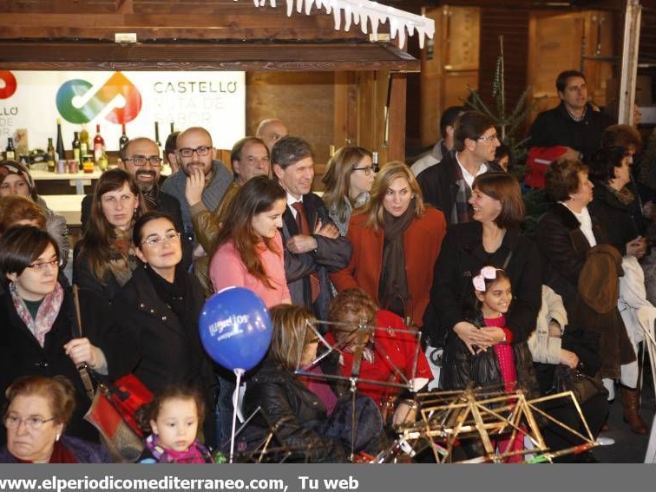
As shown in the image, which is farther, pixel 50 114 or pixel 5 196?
pixel 50 114

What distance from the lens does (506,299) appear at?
5.72m

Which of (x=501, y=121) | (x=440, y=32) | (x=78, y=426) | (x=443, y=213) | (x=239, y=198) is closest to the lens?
(x=78, y=426)

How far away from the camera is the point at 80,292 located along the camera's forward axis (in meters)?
4.90

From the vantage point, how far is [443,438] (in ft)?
15.5

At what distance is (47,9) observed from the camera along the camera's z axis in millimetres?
7575

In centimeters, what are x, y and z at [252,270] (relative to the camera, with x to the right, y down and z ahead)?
(-40, 13, 558)

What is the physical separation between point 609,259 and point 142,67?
10.5ft

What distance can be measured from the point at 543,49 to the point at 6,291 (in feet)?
37.3

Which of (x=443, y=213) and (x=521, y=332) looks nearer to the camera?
(x=521, y=332)

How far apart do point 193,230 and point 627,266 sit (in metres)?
2.77

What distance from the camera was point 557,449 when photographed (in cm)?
610

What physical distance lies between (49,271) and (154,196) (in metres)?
1.88

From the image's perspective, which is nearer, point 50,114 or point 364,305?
point 364,305

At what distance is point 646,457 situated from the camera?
6.09 meters

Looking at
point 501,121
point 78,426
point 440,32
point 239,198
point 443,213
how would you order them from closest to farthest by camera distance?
point 78,426 < point 239,198 < point 443,213 < point 501,121 < point 440,32

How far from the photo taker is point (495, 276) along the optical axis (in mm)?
5658

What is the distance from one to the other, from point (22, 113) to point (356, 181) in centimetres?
378

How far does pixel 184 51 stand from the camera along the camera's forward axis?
285 inches

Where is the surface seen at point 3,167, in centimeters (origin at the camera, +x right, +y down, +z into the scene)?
(-205, -49, 661)

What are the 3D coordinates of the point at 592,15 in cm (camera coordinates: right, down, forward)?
(351, -307, 1394)

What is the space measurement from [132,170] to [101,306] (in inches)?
83.8

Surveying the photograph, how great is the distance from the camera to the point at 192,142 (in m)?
6.89
